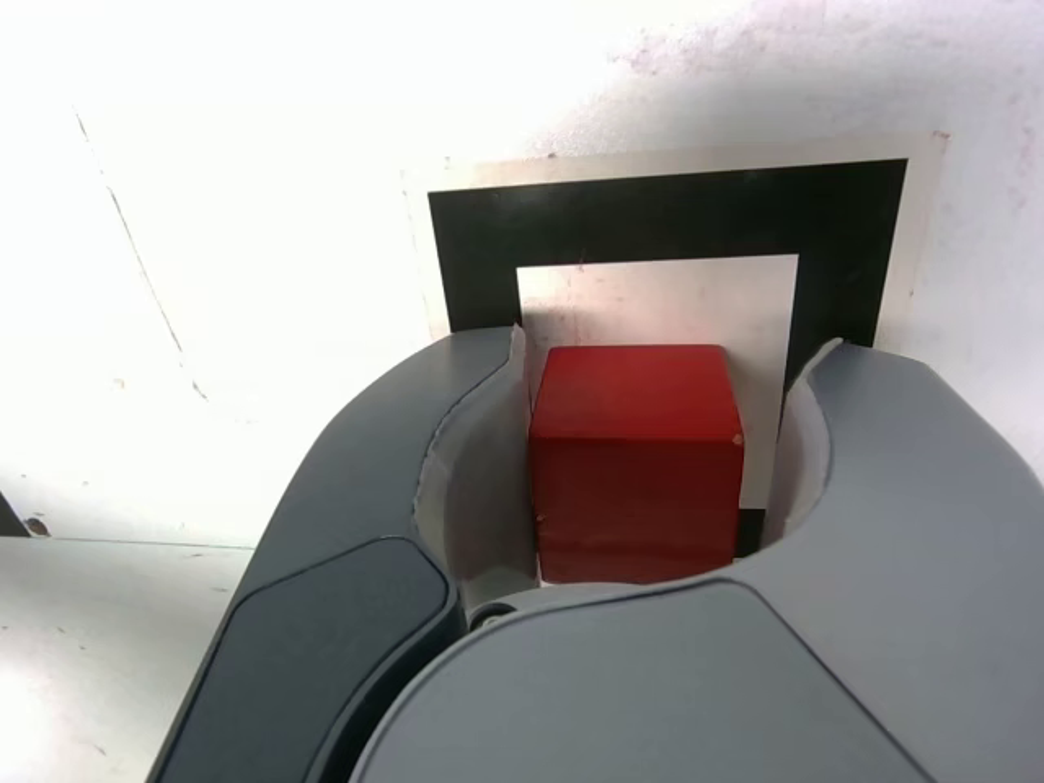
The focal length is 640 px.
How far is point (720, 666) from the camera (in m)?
0.055
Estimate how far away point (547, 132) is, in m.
0.130
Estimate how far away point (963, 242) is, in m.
0.128
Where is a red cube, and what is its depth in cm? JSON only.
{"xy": [637, 462], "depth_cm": 11.8}
